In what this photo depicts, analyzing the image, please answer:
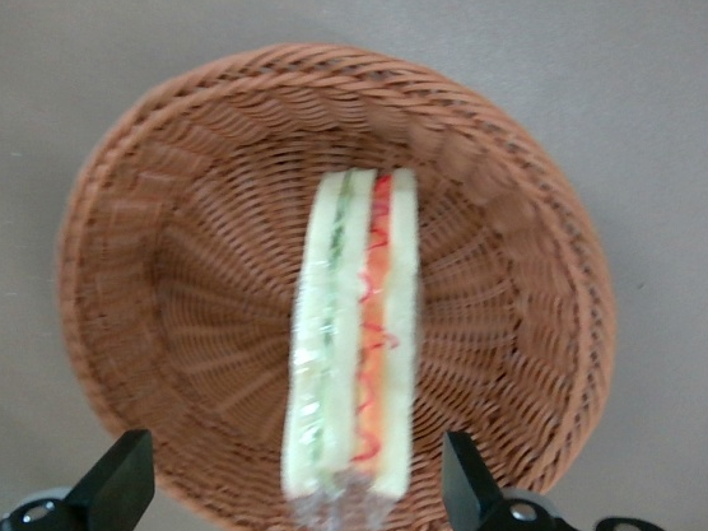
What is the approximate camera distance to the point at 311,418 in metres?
0.19

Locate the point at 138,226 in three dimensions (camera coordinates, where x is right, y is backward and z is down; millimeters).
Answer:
(-123, -278, -23)

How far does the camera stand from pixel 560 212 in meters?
0.21

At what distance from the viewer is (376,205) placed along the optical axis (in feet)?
0.77

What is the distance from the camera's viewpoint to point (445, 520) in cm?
29.0

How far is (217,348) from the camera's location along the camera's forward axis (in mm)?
313

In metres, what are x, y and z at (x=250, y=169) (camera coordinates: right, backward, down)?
(-0.058, -0.274, -0.053)

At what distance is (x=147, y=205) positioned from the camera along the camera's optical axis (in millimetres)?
273

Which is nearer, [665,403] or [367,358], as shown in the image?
[367,358]

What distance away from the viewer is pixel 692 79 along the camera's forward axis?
24.3 centimetres

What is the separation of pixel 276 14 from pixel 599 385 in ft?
0.81

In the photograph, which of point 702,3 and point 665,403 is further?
point 665,403

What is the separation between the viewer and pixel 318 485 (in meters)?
0.18

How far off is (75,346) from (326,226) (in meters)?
0.17

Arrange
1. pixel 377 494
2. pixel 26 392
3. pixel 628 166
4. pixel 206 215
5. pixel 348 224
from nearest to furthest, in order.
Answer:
pixel 377 494
pixel 348 224
pixel 628 166
pixel 206 215
pixel 26 392

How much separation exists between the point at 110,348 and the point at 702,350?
0.34 metres

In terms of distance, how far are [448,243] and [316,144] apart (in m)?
0.09

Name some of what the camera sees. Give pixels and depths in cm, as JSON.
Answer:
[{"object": "basket", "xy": [120, 299], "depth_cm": 29.1}, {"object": "sandwich", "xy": [355, 350], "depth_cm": 20.4}]
